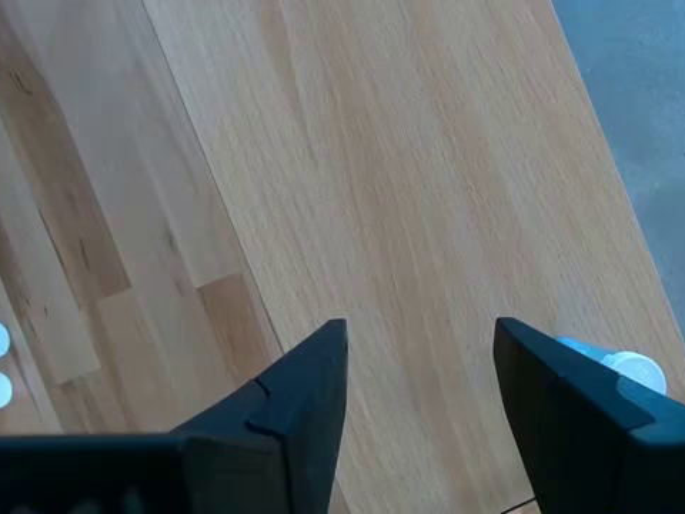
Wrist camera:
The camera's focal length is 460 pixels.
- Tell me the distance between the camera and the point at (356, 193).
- In camera coordinates, the point at (356, 193) has a depth of 23.5 centimeters.
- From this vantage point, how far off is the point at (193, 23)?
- The distance between the lens and the point at (193, 23) is 23.3 centimeters.
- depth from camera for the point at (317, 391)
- From the viewpoint of this photo, the point at (317, 391) is 7.4 centimeters away.
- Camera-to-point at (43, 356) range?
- Relative to the camera, the point at (43, 356) sits at a depth of 37.5 centimeters.
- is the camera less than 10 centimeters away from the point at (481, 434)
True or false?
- false
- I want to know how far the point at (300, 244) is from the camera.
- The range from the camera to the point at (300, 244) is 23.0 centimeters.
